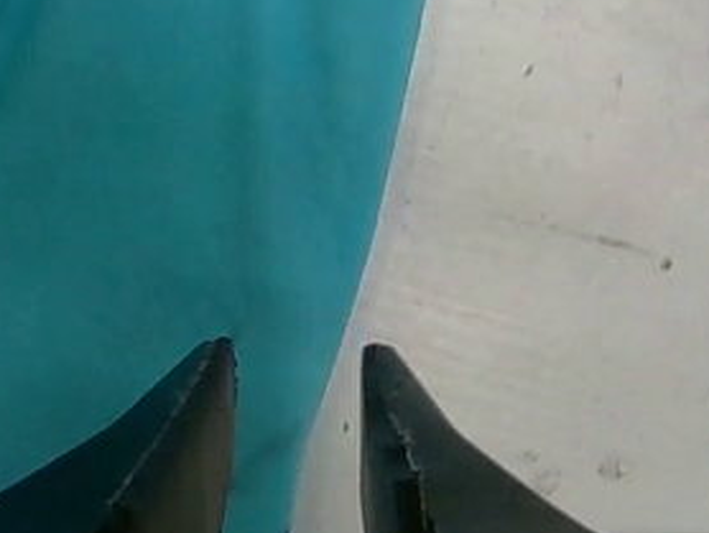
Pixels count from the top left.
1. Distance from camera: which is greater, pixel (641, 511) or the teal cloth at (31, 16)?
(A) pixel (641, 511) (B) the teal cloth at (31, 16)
A
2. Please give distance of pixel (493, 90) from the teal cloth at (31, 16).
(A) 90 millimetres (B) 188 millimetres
A
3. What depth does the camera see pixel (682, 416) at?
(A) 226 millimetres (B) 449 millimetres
A
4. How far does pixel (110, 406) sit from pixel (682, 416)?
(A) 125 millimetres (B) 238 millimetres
A
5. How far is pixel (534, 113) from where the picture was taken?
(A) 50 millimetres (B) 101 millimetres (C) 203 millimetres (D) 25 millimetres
C
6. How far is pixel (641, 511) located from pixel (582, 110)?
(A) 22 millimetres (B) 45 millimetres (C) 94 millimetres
C
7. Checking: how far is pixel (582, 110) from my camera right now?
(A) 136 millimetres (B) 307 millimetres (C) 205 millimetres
C
